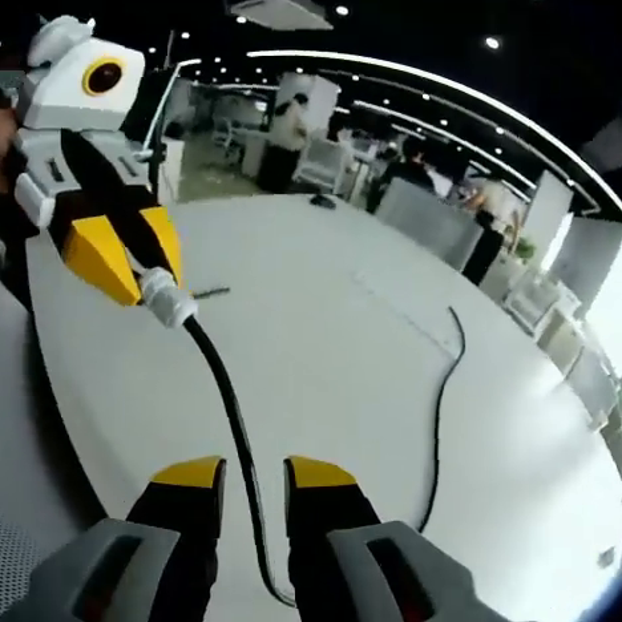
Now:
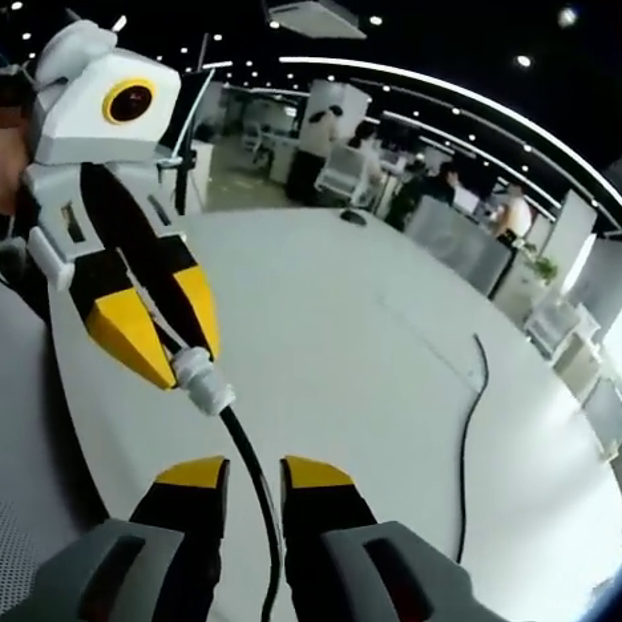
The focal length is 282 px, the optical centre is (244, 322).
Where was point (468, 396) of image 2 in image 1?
[444, 364]
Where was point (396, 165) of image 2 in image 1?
[367, 153]
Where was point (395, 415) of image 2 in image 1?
[372, 380]
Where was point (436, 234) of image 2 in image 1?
[408, 217]
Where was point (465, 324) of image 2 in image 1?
[440, 298]
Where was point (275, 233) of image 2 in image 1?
[246, 219]
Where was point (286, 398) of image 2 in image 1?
[262, 366]
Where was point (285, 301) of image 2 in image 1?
[256, 279]
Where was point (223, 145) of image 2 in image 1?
[194, 142]
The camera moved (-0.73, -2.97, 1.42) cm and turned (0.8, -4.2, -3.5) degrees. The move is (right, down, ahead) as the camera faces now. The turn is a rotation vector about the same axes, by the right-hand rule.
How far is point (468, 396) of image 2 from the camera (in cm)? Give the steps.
Same point in image 1: (444, 364)
Lens distortion: too large to triangulate
Depth by eye ≈ 38.2 cm
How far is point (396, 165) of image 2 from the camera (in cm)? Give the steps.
Same point in image 1: (367, 153)
Lens distortion: too large to triangulate
Depth by eye ≈ 285.3 cm
